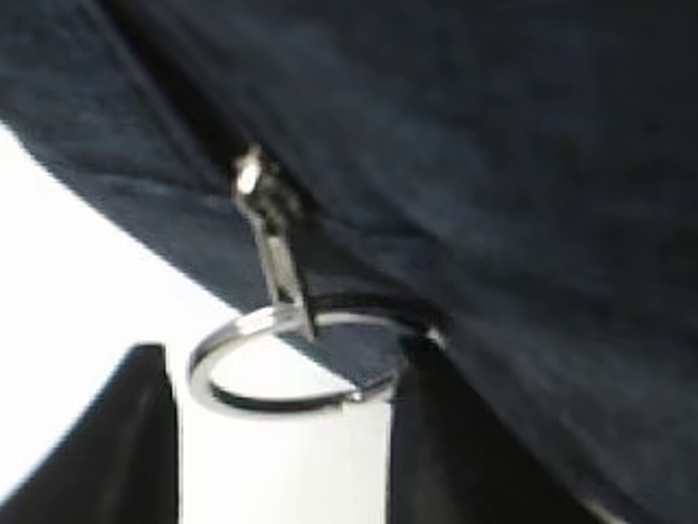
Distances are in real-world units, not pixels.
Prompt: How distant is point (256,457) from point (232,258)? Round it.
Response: approx 9 cm

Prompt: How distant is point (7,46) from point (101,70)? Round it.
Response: approx 1 cm

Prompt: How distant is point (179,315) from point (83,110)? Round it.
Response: approx 13 cm

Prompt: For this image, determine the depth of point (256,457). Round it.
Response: 20 cm, roughly.

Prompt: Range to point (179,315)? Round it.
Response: Depth: 22 cm.

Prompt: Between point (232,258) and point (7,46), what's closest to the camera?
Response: Point (7,46), I think.

